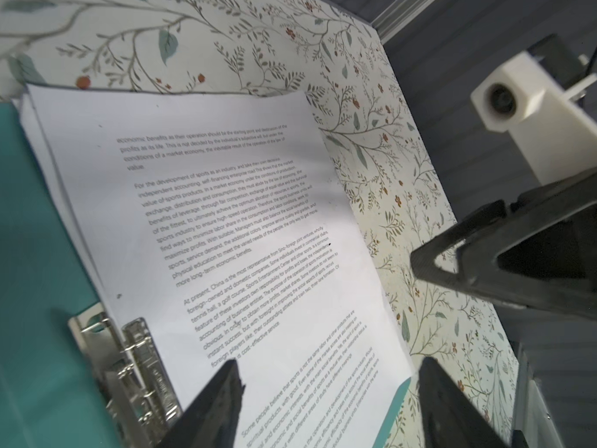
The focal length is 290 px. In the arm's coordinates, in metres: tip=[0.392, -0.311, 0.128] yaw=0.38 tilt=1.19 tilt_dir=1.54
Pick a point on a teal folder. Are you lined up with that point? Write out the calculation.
Teal folder: pixel (0, 278)
Going straight down, the gripper lands at: (183, 388)
Offset right in the picture ≈ -0.089 m
Offset up in the picture ≈ 0.037 m
Picture right, in the arm's axes = (cos(yaw), sin(yaw)) = (cos(0.38), sin(0.38)) = (0.929, 0.371)
Picture up, in the arm's axes = (-sin(yaw), cos(yaw)) = (-0.371, 0.929)
Move = offset right · picture right + offset up · picture up = -0.089 · (0.929, 0.371) + 0.037 · (-0.371, 0.929) = (-0.096, 0.001) m
Goal = tip + move = (0.392, -0.311) + (-0.096, 0.001) = (0.296, -0.310) m
Length of the move = √((-0.096)² + 0.001²) = 0.096 m
Lined up (within 0.02 m)? 0.096 ≥ 0.02, so no
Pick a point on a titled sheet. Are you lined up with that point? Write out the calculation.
Titled sheet: pixel (199, 193)
Going straight down, the gripper lands at: (183, 388)
Offset right in the picture ≈ -0.018 m (measured parallel to the ground, though from here the point appears right of the landing spot)
Offset up in the picture ≈ 0.111 m
Picture right, in the arm's axes = (cos(yaw), sin(yaw)) = (cos(0.38), sin(0.38)) = (0.929, 0.371)
Picture up, in the arm's axes = (-sin(yaw), cos(yaw)) = (-0.371, 0.929)
Move = offset right · picture right + offset up · picture up = -0.018 · (0.929, 0.371) + 0.111 · (-0.371, 0.929) = (-0.058, 0.096) m
Goal = tip + move = (0.392, -0.311) + (-0.058, 0.096) = (0.334, -0.215) m
Length of the move = √((-0.058)² + 0.096²) = 0.112 m
Lined up (within 0.02 m)? 0.112 ≥ 0.02, so no
